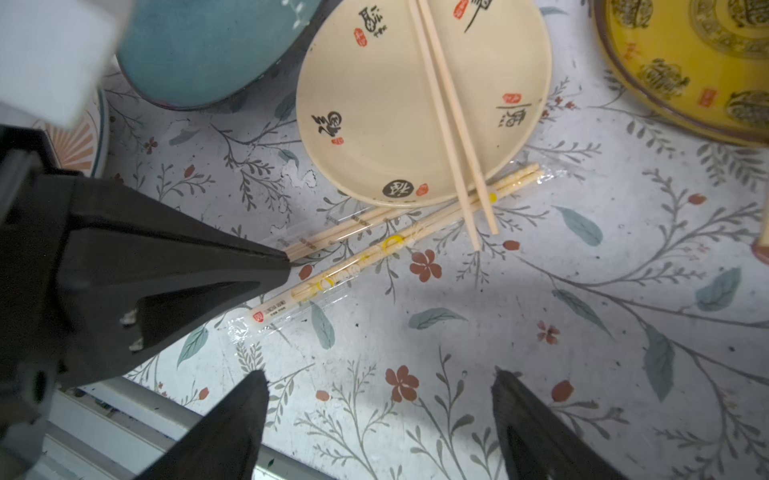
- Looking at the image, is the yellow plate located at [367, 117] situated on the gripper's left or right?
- Left
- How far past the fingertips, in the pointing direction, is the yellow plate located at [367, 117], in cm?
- Roughly 13.3 cm
